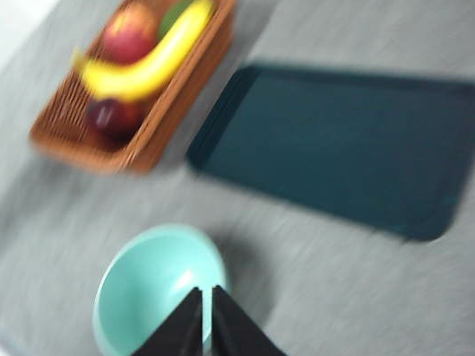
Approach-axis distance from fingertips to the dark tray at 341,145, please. 10.7 inches
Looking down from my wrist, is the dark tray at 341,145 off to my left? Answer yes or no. No
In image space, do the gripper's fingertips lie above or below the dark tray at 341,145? Below
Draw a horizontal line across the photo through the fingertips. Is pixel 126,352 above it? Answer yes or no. No
